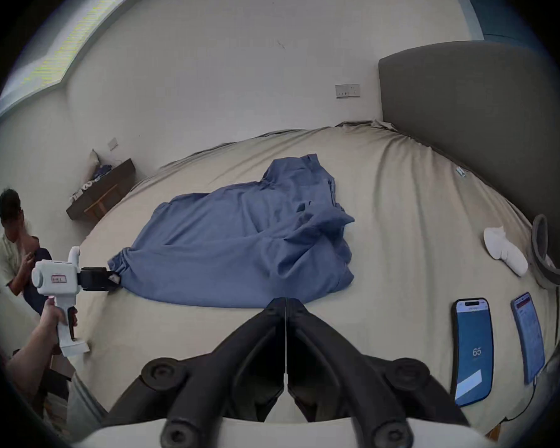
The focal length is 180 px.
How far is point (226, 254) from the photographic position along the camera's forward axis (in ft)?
1.03

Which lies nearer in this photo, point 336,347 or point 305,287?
point 336,347

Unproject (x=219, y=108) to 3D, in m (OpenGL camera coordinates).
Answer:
(-0.451, 0.848, -1.077)

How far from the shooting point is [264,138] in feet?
3.62

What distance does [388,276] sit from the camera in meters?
0.22

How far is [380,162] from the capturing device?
0.50 m

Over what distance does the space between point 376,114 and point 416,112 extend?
49.0 cm

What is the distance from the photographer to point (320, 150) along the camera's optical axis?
68.3 cm

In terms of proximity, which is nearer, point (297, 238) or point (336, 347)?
point (336, 347)

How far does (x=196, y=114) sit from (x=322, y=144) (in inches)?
40.17

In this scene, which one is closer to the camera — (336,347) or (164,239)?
(336,347)

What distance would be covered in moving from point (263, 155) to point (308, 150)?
20.1 centimetres

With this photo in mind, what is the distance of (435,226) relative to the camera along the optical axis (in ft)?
0.84

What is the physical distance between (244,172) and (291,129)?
0.76 metres

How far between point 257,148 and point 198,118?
67.4 cm

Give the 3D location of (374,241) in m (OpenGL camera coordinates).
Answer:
(0.161, -0.029, -0.274)

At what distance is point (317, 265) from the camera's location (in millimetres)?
238

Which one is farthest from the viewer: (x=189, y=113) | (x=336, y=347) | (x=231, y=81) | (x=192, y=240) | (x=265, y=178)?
(x=189, y=113)

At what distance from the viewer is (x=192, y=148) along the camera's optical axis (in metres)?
1.27

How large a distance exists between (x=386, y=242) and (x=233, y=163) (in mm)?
718

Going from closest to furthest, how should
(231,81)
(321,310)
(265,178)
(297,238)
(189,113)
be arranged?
(321,310) < (297,238) < (265,178) < (231,81) < (189,113)

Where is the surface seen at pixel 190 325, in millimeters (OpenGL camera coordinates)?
(-138, -153, -220)

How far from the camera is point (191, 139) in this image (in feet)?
4.03
